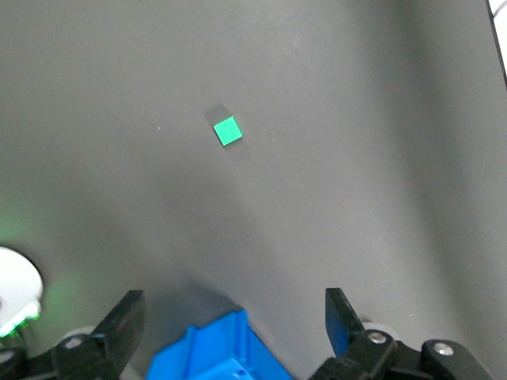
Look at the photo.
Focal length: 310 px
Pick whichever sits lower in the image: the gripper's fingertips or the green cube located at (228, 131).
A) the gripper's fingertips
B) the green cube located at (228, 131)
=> A
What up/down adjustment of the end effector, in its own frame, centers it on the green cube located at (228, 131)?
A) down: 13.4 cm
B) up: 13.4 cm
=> B
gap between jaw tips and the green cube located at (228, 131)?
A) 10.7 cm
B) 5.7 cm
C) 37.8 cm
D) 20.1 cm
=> C
